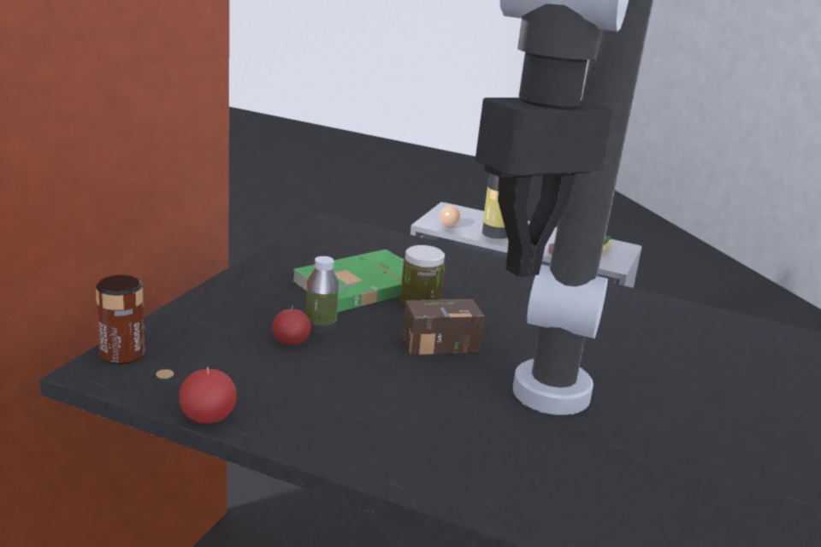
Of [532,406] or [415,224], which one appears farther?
[415,224]

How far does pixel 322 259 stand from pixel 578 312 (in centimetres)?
44.1

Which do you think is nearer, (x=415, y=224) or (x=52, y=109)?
(x=52, y=109)

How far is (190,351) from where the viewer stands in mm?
1415

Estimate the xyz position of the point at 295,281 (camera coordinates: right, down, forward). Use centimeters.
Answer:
(-21.4, 1.5, 168.3)

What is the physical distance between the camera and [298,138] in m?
5.955

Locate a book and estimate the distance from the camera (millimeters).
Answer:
[362, 278], 1668 millimeters

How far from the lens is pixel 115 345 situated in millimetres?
1344

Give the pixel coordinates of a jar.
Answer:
(422, 273)

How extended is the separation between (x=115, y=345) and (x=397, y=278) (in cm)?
54.3

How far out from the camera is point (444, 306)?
4.880 feet

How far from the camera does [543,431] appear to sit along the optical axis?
1295mm

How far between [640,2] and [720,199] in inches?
146.70

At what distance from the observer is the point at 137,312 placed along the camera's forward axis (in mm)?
1342

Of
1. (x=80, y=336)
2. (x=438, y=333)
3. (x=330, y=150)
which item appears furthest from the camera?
(x=330, y=150)

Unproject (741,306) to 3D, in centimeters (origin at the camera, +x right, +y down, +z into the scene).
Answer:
(150.1, 14.9, 409.3)

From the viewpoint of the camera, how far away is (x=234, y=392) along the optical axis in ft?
4.056

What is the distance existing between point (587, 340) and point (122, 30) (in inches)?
39.92

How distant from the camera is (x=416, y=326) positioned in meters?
1.446
